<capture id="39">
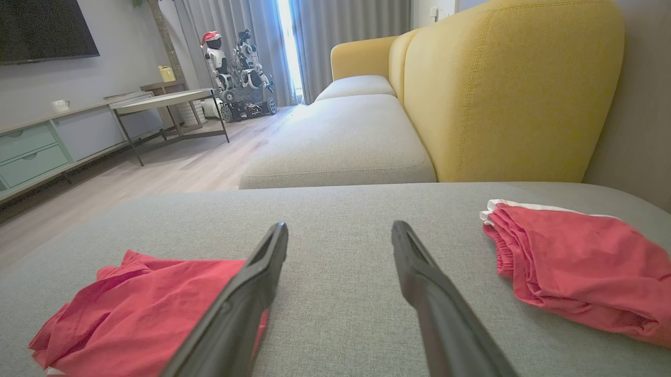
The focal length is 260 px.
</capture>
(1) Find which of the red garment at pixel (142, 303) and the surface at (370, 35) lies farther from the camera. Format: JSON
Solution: {"answer": "surface at (370, 35)"}
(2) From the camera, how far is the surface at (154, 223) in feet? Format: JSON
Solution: {"answer_ft": 1.5}
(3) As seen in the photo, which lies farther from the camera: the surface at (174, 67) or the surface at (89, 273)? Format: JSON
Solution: {"answer": "surface at (174, 67)"}
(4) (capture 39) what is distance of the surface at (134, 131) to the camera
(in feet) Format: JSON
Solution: {"answer_ft": 7.5}
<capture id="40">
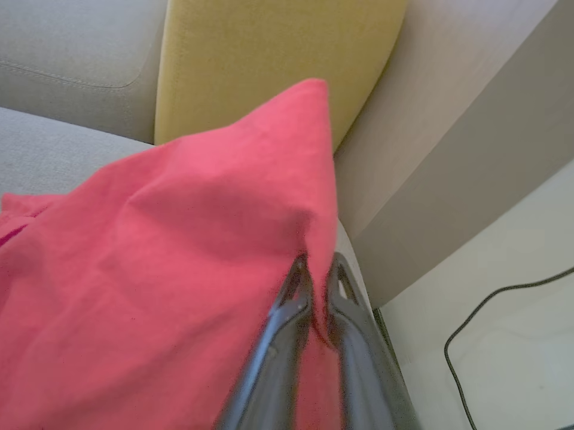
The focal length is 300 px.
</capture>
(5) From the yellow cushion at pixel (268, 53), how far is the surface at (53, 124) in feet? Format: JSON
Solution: {"answer_ft": 0.9}
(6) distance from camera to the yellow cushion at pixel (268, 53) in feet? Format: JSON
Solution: {"answer_ft": 1.3}
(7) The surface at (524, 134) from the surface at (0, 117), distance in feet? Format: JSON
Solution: {"answer_ft": 1.9}
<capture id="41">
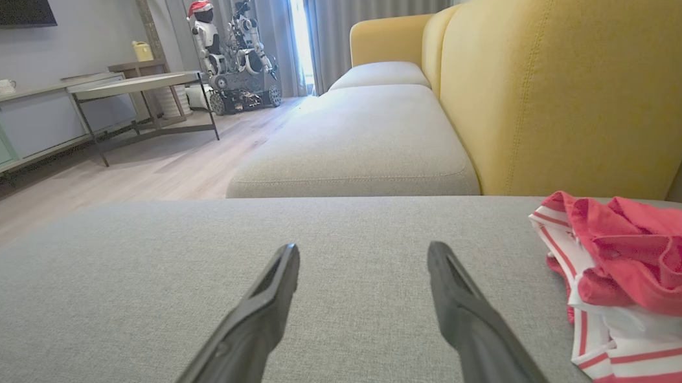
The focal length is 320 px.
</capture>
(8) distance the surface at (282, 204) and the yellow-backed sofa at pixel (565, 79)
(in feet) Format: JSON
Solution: {"answer_ft": 1.6}
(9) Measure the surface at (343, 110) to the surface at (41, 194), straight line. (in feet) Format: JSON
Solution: {"answer_ft": 6.0}
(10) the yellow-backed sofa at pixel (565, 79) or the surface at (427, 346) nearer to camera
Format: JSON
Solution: {"answer": "surface at (427, 346)"}
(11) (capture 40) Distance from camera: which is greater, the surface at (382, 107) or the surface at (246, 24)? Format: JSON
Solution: {"answer": "surface at (382, 107)"}
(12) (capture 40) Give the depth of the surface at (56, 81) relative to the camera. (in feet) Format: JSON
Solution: {"answer_ft": 1.5}
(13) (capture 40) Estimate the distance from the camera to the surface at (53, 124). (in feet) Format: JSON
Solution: {"answer_ft": 1.2}
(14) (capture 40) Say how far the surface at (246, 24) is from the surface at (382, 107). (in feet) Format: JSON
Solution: {"answer_ft": 0.7}
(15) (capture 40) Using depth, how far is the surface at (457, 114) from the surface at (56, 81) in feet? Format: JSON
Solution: {"answer_ft": 1.8}
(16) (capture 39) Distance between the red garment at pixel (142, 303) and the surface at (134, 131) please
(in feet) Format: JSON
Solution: {"answer_ft": 9.0}
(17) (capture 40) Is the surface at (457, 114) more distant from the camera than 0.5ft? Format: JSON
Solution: {"answer": true}
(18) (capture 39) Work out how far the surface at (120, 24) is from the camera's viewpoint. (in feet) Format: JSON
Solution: {"answer_ft": 8.0}
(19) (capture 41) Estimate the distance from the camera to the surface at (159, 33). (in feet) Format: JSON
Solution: {"answer_ft": 11.1}
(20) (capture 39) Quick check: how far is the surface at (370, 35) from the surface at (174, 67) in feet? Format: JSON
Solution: {"answer_ft": 8.0}
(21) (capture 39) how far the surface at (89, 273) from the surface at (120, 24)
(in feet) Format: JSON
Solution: {"answer_ft": 11.1}
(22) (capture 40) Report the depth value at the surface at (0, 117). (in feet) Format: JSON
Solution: {"answer_ft": 1.1}
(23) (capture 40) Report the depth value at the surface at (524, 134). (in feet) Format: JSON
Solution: {"answer_ft": 1.1}
